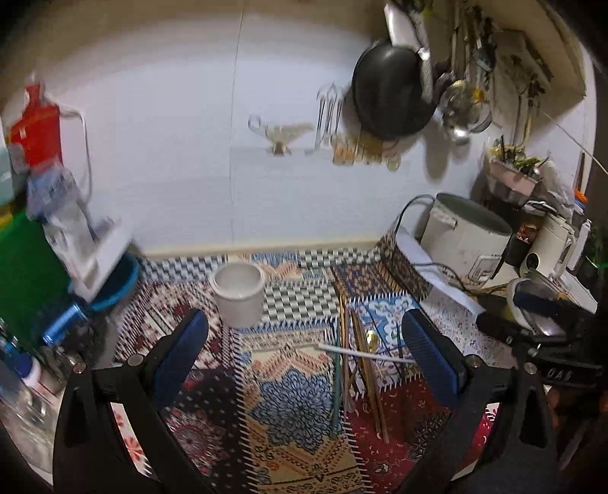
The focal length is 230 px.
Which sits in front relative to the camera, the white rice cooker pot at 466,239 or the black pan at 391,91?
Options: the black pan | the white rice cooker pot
the black pan
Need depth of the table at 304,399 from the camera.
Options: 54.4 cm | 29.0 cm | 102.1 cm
29.0 cm
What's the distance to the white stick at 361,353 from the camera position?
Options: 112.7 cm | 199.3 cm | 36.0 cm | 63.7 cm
36.0 cm
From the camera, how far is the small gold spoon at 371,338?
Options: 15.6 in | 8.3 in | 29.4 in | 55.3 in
15.6 in
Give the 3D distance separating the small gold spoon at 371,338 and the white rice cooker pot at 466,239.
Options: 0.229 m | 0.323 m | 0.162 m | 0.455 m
0.323 m
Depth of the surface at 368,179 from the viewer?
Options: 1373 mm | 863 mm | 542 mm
542 mm
